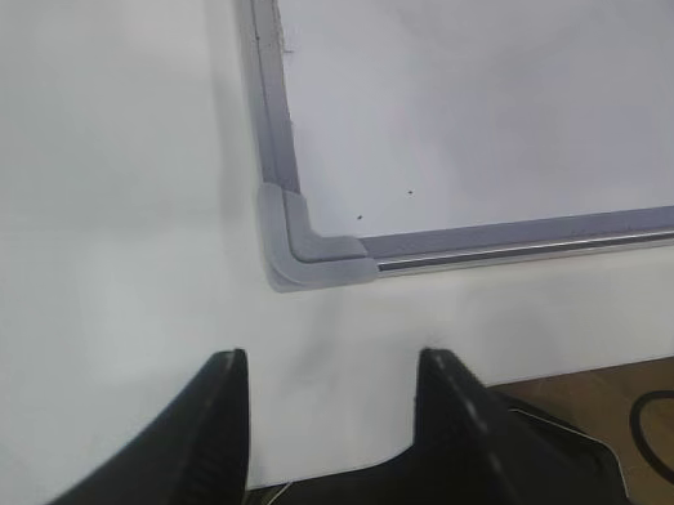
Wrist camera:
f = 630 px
The z-distance from the camera to point [615, 195] is 12.2 inches.
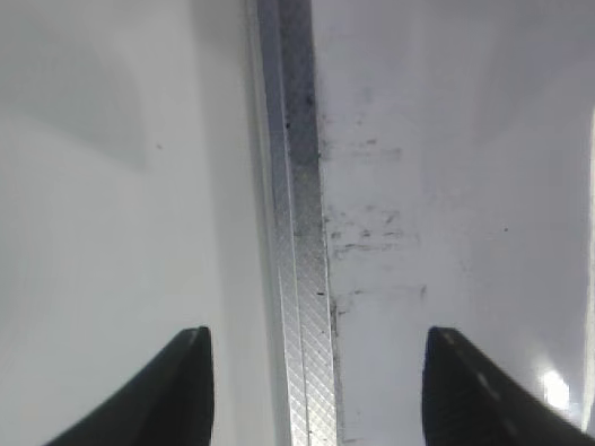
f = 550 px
The z-distance from the camera to point [81, 96] is 6.2 inches.
